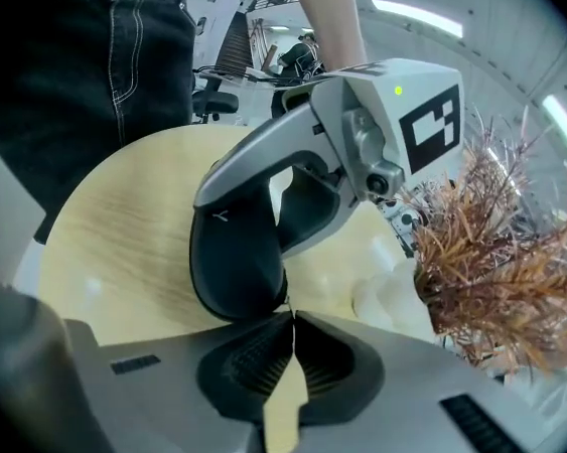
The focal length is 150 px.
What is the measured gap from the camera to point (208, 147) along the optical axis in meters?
0.222

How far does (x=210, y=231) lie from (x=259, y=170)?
5.6 cm

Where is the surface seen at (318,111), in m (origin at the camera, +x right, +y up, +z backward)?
(0.023, 0.080, -0.090)

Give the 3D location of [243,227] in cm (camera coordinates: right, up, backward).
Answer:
(-3.1, 0.0, -11.6)

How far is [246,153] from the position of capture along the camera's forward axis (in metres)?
0.097

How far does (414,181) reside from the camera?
10.5 centimetres

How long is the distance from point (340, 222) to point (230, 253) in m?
0.106

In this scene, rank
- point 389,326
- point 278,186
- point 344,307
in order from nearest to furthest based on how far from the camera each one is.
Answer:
1. point 389,326
2. point 344,307
3. point 278,186

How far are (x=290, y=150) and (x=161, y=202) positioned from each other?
0.141 meters

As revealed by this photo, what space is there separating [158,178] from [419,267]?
0.299 metres

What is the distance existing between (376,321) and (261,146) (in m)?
0.193

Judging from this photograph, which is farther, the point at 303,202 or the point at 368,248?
the point at 368,248

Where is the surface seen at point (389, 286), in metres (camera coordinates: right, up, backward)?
(0.107, -0.060, -0.126)

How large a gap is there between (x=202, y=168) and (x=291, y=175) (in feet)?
0.483

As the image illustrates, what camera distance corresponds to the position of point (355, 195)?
0.435ft

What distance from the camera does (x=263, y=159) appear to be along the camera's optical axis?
0.101 metres

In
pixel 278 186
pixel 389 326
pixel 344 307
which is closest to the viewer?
pixel 389 326

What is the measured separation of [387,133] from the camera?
0.093 m

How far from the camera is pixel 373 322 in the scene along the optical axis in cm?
12.9

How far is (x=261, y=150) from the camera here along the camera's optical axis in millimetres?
98

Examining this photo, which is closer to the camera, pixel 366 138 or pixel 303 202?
pixel 366 138

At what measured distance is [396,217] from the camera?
210.4cm

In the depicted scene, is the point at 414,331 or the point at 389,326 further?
the point at 389,326
